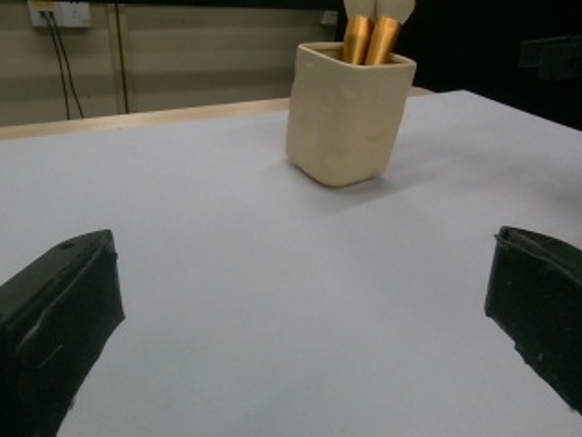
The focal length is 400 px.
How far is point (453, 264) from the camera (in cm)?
28.3
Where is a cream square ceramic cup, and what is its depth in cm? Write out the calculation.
Location: (348, 97)
Endpoints: (329, 185), (355, 66)
Span in pixels = √((355 − 329)² + (185 − 66)²) = 122 px
Real span ≈ 10.1 cm
Distance = focal length × real span / span in pixels = 400 × 10.1 / 122 = 33.1 cm
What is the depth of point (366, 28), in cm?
34.2
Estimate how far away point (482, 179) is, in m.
0.405
